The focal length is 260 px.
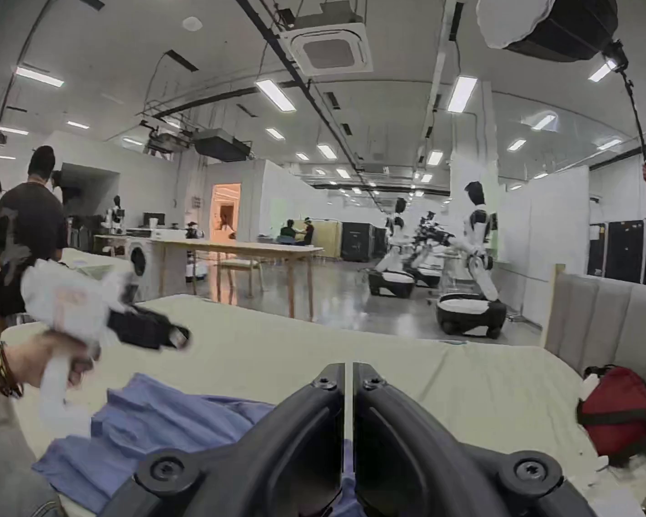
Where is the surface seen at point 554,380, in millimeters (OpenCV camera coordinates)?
(718, 394, 526)

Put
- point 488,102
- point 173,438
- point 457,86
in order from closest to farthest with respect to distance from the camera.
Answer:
point 173,438 < point 457,86 < point 488,102

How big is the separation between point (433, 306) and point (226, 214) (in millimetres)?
7103

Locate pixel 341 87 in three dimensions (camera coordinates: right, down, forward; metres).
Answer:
(0.405, -4.724, 6.115)

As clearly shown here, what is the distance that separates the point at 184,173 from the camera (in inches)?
287.11

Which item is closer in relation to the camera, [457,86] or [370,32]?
[457,86]

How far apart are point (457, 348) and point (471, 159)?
5.741m

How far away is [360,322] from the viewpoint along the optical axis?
8.688 ft

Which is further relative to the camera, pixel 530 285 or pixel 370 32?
pixel 370 32

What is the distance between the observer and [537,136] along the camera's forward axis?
534.6 cm

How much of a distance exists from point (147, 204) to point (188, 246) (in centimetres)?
595.3

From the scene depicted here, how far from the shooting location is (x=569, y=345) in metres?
0.597

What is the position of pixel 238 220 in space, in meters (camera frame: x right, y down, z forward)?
(-2.576, -1.155, 7.565)

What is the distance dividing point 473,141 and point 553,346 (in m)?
5.909

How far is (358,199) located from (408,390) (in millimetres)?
8463

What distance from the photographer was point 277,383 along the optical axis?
0.646 metres

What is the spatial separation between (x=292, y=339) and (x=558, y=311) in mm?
1088

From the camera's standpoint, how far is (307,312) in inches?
114.77

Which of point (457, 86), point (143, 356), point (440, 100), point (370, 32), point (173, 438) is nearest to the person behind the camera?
point (173, 438)

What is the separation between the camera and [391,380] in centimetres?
67.9

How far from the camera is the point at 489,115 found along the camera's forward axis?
4.699 metres

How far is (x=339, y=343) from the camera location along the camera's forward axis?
958mm

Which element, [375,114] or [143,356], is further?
[375,114]
